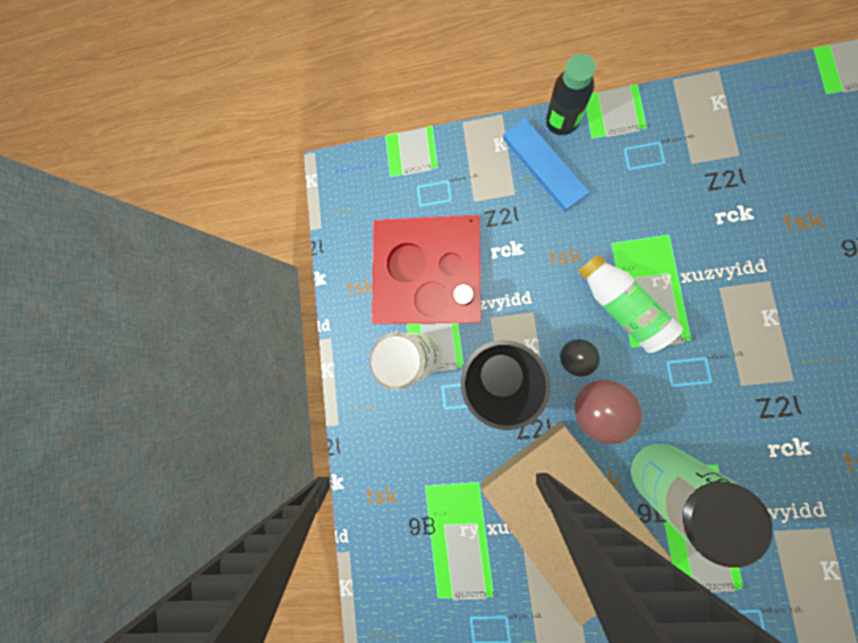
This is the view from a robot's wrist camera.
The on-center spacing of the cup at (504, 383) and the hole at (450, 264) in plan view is 0.150 meters.
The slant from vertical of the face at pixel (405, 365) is 90°.
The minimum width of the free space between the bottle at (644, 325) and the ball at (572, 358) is 0.038 meters.
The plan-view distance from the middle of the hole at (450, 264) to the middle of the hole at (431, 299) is 0.050 meters.
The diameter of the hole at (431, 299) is 0.044 meters.
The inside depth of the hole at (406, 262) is 0.015 meters.
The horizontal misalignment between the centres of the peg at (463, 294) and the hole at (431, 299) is 0.042 meters.
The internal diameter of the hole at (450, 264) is 0.030 meters.
